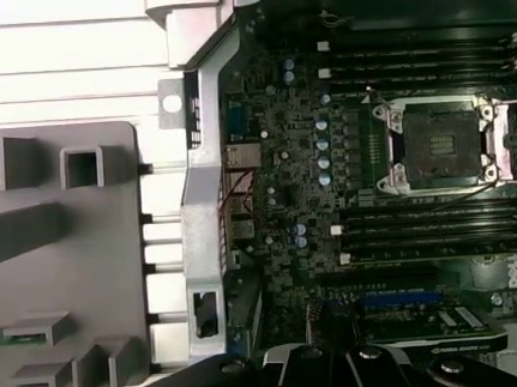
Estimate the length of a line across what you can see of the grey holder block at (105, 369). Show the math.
Real span ≈ 5.8 cm
Endpoints: (72, 373), (147, 366)
Apparent span = √((147 - 72)² + (373 - 366)²) = 75 px
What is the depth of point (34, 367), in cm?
36.0
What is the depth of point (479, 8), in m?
0.320
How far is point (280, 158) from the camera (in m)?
0.361
